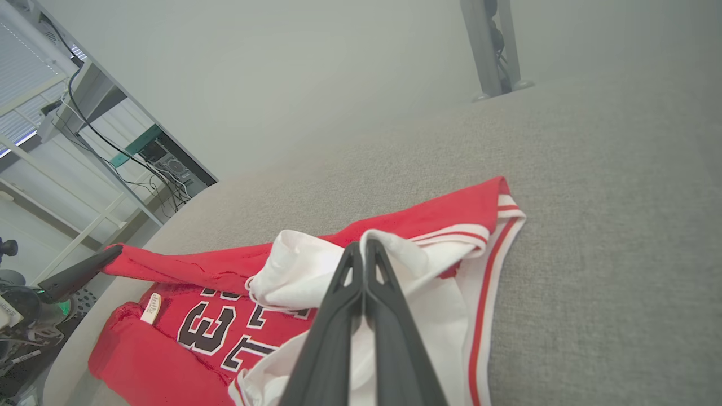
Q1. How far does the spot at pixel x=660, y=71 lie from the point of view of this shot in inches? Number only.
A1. 8.4

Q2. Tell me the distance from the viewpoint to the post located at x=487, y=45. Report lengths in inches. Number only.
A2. 19.7

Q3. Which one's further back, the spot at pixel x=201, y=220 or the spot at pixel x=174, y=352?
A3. spot at pixel x=201, y=220

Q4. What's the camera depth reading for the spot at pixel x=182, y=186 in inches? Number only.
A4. 61.1

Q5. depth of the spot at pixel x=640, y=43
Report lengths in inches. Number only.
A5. 16.3

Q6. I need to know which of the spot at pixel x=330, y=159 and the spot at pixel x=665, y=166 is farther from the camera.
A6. spot at pixel x=330, y=159

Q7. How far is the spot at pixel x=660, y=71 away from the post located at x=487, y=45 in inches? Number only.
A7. 13.4

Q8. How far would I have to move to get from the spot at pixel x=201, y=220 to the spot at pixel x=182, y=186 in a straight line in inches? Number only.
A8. 51.7

